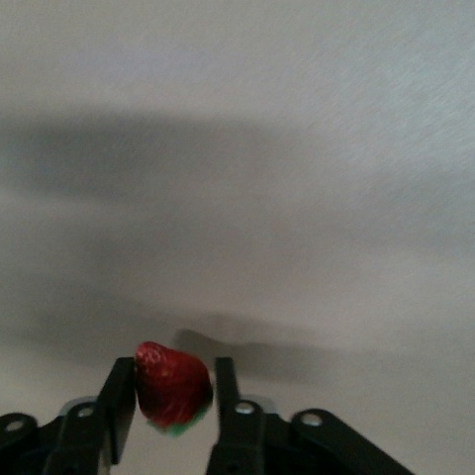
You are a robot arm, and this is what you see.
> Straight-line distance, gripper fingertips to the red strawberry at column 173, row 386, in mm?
21 mm
